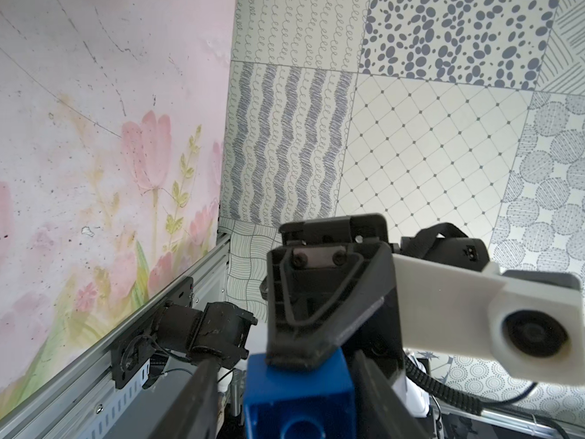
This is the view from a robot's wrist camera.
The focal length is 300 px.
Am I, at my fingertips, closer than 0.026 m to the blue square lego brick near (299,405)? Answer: Yes
